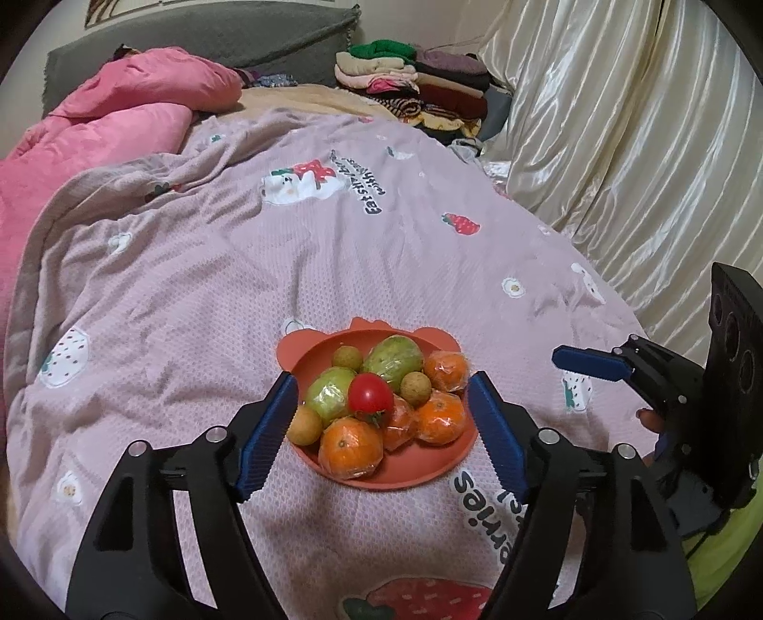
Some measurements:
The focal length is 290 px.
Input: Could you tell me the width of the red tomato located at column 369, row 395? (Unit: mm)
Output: Approximately 30 mm
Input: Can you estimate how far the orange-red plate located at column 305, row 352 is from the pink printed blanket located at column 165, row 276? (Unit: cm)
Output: Approximately 15.9 cm
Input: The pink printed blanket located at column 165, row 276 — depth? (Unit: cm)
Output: Approximately 22.2 cm
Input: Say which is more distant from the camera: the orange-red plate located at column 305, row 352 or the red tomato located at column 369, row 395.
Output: The orange-red plate
